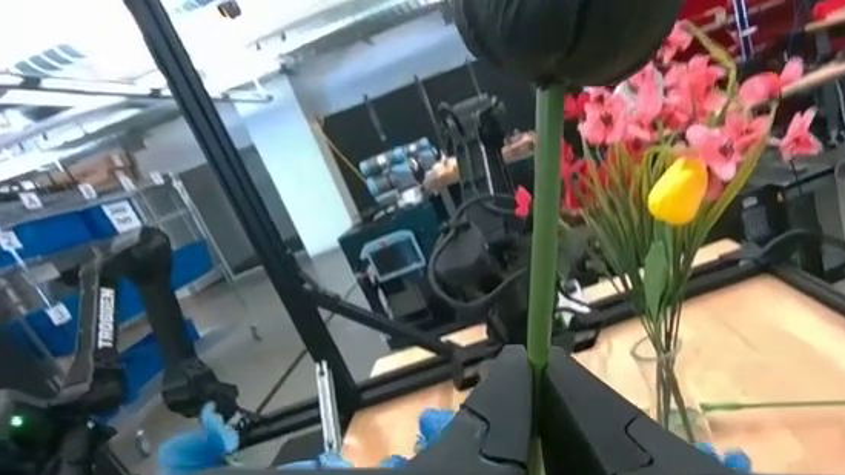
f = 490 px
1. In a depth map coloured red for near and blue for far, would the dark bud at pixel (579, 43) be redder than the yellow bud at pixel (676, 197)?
yes
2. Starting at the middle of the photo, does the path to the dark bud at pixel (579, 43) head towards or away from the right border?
towards
